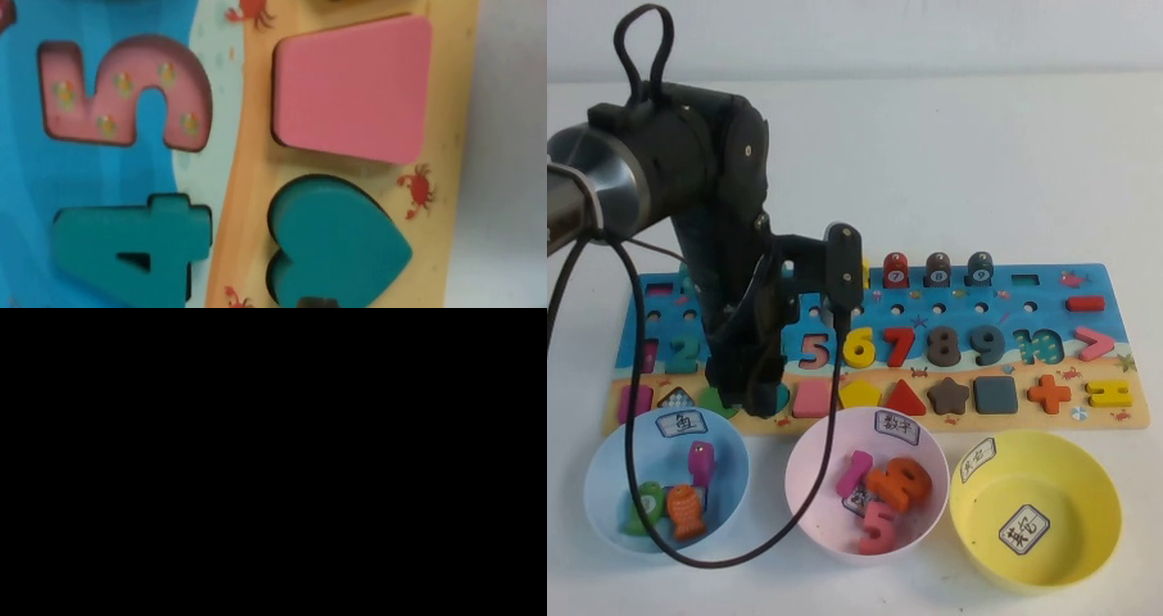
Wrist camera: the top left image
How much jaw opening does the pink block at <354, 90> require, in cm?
3.6 centimetres
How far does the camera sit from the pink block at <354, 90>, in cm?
14.5 centimetres
